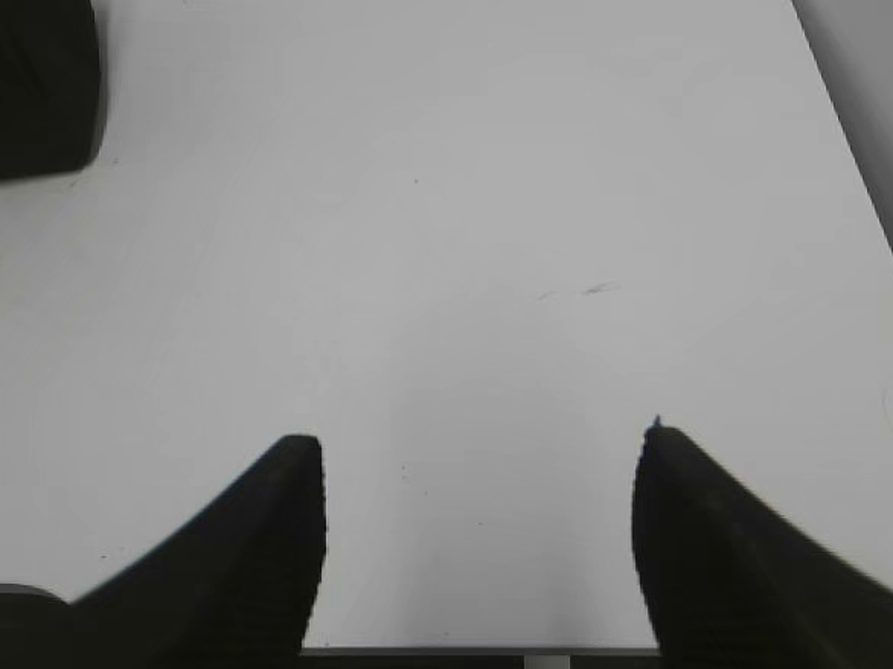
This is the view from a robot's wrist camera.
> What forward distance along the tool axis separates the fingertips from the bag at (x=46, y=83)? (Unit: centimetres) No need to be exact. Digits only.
25
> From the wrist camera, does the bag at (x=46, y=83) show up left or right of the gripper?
left
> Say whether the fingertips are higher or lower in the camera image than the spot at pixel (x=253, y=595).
higher
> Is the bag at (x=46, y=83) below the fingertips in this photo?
no
